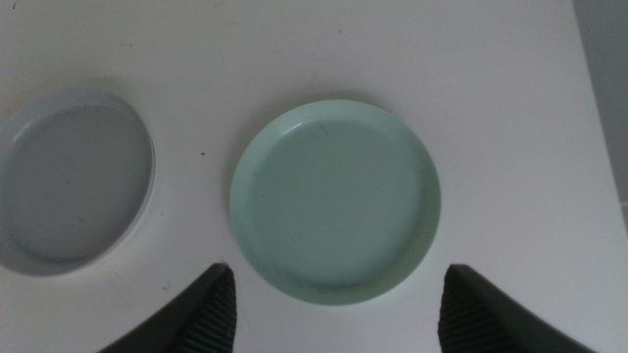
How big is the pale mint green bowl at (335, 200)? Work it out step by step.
Physical size ≈ 17.9 cm
Edges: (241, 249), (428, 155)
Apparent size = sqrt((428 - 241)^2 + (249 - 155)^2) = 209 px
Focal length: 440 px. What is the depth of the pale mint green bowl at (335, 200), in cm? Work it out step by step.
Distance from the camera = focal length * physical size / apparent size = 440 * 17.9 / 209 = 37.7 cm
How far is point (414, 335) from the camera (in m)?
0.353
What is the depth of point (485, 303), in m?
0.094
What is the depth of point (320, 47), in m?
0.454
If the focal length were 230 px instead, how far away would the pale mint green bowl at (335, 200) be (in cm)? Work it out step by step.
Distance from the camera = focal length * physical size / apparent size = 230 * 17.9 / 209 = 19.7 cm
